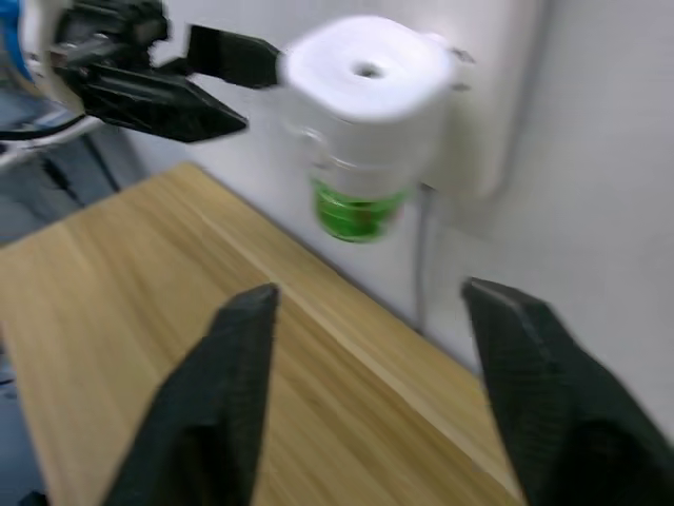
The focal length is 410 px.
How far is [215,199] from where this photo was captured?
0.561 meters

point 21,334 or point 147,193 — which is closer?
point 21,334

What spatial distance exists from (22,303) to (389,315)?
395mm

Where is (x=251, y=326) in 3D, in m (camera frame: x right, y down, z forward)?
(-0.017, 0.015, 0.079)

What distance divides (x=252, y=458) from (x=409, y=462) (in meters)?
0.245

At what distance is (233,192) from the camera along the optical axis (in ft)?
2.018

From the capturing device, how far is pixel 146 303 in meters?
0.422

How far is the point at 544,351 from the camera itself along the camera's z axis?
69 mm

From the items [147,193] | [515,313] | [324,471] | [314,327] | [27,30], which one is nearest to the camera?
[515,313]

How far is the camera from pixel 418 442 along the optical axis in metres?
0.294

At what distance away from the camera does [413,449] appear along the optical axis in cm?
29.0

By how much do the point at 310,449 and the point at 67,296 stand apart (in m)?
0.323

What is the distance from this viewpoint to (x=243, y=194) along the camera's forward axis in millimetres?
589

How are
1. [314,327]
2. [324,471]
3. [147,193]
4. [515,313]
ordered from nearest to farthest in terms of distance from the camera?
1. [515,313]
2. [324,471]
3. [314,327]
4. [147,193]

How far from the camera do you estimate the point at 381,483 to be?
0.275 m

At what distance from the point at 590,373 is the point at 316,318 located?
325mm

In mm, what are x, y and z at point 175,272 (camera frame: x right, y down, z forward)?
(-180, 26, 454)

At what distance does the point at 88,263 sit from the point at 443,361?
1.361 ft

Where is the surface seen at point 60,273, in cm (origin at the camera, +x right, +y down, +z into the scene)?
(-32.2, 2.9, 47.2)

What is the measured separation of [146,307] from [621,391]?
428mm

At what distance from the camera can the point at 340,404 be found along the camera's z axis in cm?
31.9

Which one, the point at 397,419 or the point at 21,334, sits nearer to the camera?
the point at 397,419

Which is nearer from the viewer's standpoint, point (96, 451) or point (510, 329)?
point (510, 329)
